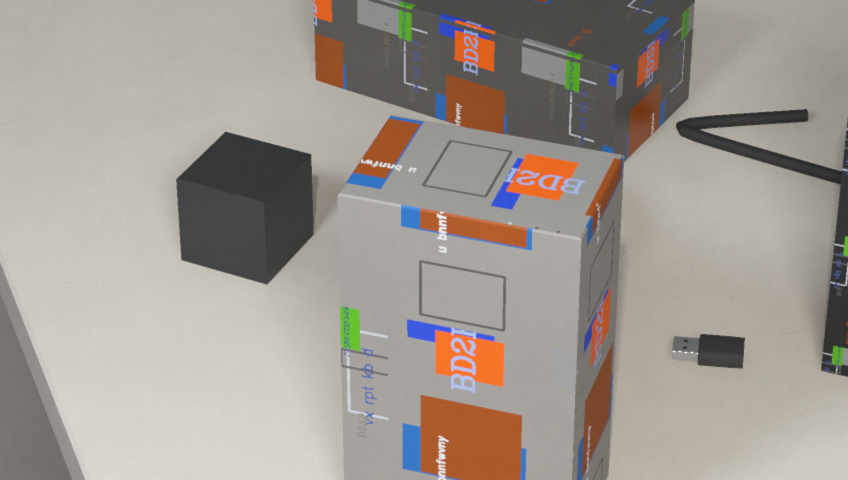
Depth estimate for the USB stick at x=710, y=350, please.
Around 1203 millimeters.

distance camera the box at x=478, y=306
It's about 1031 millimeters away.

Check whether the cube at x=245, y=207 lies at a greater depth than point x=481, y=304. Answer yes or no.
yes

